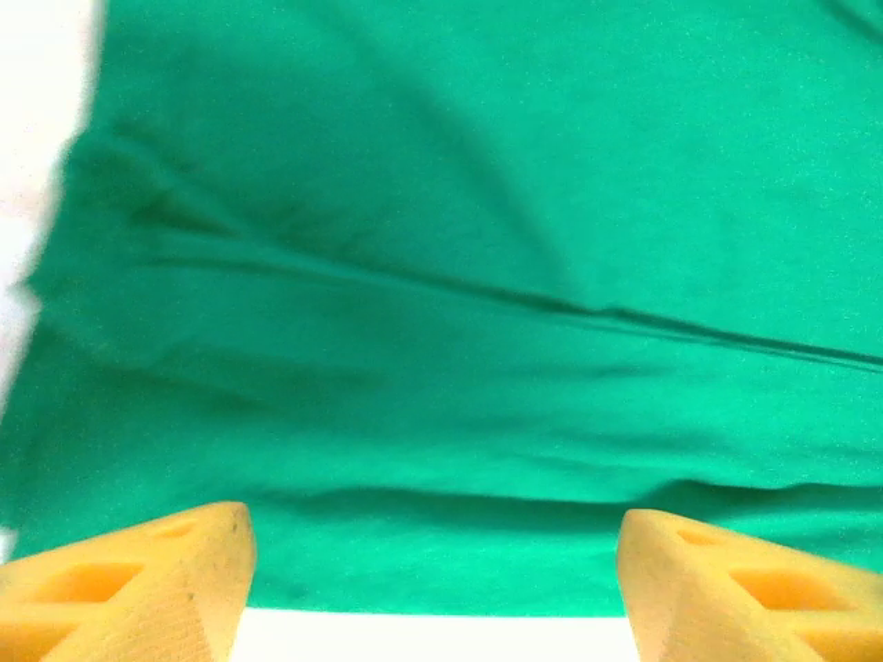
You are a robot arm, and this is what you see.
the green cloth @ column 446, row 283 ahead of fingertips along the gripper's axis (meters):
0.08
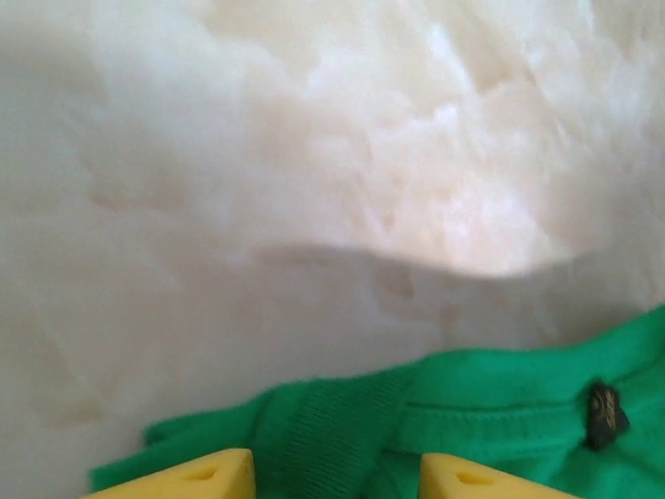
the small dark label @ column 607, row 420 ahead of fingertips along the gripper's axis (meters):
0.04
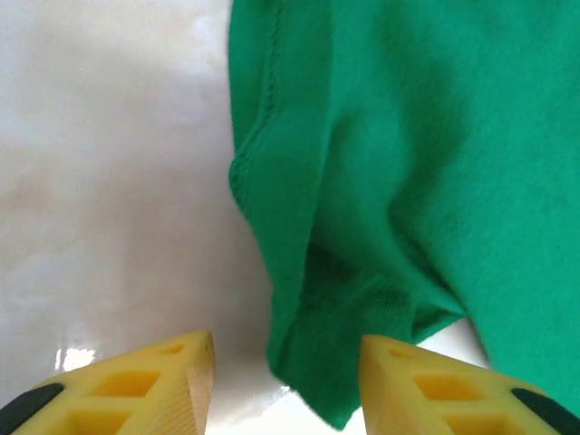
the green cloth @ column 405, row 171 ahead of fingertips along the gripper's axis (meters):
0.03
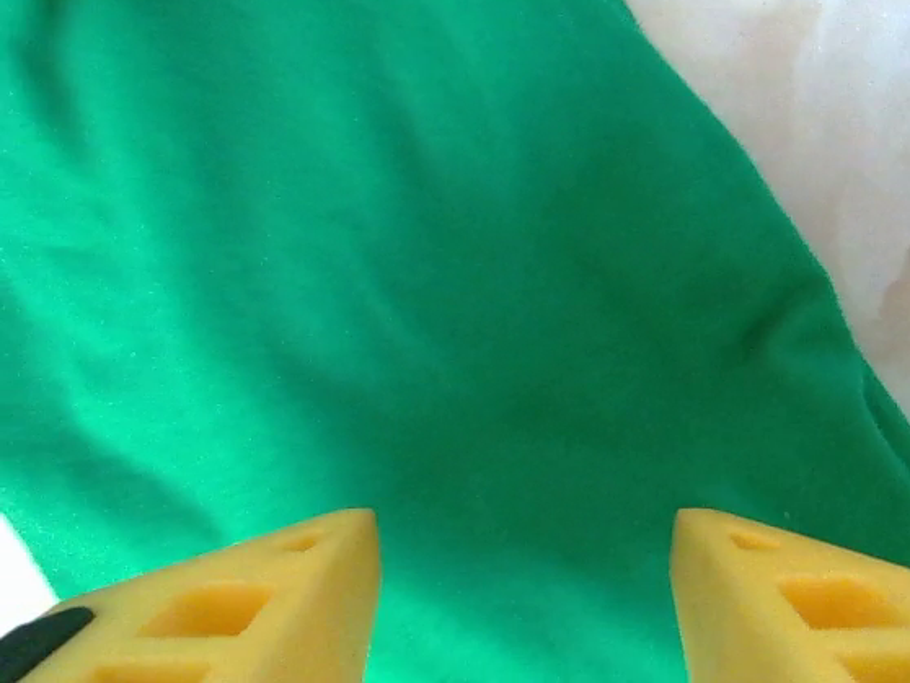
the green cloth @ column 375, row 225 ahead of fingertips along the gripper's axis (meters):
0.06
